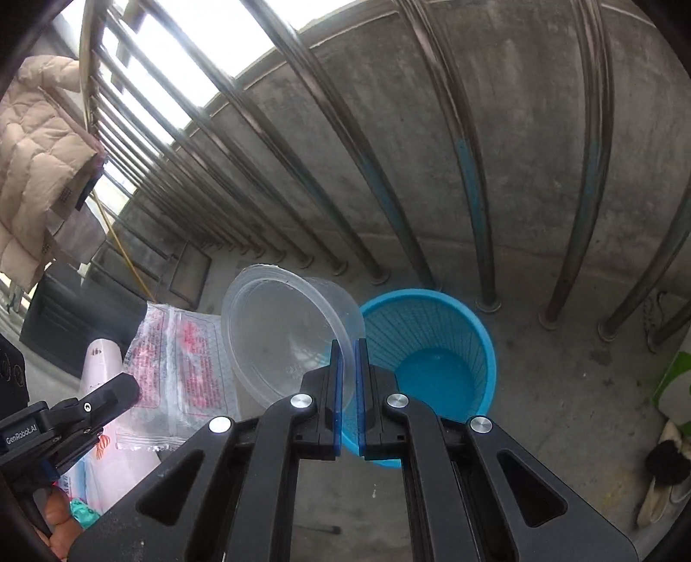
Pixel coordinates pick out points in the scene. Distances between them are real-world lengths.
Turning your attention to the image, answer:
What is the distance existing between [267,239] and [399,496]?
872mm

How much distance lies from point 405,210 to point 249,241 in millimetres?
671

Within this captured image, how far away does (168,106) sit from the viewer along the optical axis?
0.482 m

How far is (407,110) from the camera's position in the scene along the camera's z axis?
14.45 inches

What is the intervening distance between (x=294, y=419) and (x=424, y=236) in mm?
660

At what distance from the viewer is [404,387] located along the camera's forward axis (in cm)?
49.6

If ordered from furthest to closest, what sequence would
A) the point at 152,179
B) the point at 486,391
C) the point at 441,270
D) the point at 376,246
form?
1. the point at 152,179
2. the point at 376,246
3. the point at 441,270
4. the point at 486,391

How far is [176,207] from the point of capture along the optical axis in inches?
43.60

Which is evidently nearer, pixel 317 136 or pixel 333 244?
pixel 317 136

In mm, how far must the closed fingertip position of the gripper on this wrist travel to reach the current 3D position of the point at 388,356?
385

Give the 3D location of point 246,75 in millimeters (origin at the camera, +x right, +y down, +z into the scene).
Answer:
(-217, -438, 392)

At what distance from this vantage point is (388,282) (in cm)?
68.0

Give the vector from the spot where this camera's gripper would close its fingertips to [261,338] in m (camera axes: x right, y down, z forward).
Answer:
(-0.055, -0.006, 0.023)

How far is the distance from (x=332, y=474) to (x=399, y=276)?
50.9 cm

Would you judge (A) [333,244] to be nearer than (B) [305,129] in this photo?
No

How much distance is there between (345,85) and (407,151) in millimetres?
172

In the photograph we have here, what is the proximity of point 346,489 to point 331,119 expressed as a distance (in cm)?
67.5

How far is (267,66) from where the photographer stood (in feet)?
1.181

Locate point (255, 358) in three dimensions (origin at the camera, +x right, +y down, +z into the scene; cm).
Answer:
(-5.8, 4.3, 15.1)

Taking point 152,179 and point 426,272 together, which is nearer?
point 426,272

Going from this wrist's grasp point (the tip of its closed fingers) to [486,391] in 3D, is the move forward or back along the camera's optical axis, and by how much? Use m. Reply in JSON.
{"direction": "forward", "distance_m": 0.134}

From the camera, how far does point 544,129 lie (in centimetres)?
26.5

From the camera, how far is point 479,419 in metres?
0.064

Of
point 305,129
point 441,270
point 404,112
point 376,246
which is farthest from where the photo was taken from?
point 376,246

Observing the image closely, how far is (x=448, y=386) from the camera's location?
45.7 centimetres

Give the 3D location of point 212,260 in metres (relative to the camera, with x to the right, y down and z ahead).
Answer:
(-0.748, -0.145, 1.296)

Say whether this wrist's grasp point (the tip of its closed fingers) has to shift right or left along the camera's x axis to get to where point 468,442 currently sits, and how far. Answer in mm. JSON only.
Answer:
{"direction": "right", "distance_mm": 31}
